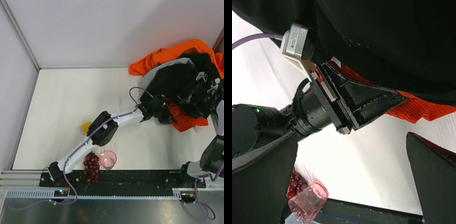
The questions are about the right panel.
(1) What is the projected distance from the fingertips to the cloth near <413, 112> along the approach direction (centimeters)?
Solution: 7.7 cm
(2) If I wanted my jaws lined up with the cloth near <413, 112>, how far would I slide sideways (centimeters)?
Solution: right by 8.1 cm
